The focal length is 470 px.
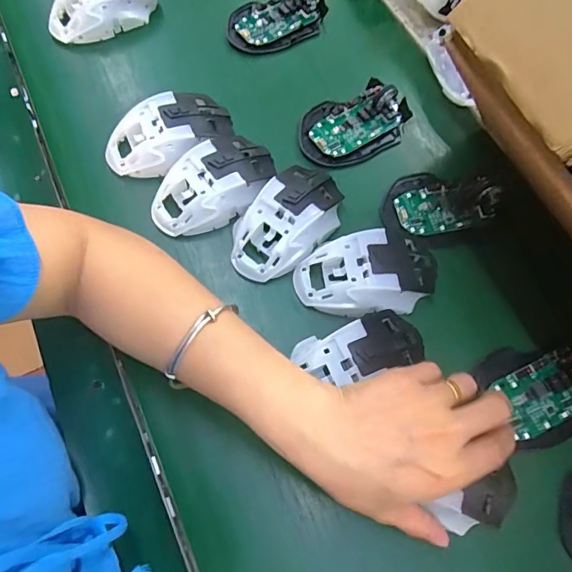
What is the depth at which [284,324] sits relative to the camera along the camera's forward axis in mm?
381

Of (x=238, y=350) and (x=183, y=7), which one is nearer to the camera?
(x=238, y=350)

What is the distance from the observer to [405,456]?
26.8 centimetres

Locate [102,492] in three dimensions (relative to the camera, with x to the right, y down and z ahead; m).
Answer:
(-0.128, 0.144, 0.332)

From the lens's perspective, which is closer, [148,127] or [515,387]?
[515,387]

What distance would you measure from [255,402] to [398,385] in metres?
0.09

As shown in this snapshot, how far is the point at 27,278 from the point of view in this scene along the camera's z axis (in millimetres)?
251

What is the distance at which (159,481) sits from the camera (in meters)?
0.34

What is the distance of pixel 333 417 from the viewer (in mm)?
273

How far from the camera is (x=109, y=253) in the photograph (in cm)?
30.1

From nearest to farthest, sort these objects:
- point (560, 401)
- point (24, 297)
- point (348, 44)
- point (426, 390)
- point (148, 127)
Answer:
point (24, 297) → point (426, 390) → point (560, 401) → point (148, 127) → point (348, 44)

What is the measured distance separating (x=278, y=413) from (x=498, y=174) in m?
0.33

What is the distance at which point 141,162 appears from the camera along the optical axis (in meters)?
0.40

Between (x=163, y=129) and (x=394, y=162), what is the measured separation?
21.6 cm

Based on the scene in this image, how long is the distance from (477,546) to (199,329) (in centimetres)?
24.1

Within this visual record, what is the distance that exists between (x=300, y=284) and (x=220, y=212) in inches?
3.57

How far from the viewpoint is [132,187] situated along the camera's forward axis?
45.7 cm

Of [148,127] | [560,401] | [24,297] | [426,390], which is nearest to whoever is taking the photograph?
[24,297]

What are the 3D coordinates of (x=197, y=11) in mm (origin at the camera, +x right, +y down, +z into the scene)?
(-93, -290, 478)

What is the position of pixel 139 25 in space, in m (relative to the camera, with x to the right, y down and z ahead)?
(-0.155, -0.275, 0.477)

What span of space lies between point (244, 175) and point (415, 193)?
0.16 metres

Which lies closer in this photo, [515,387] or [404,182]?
[515,387]

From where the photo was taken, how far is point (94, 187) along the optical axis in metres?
0.46
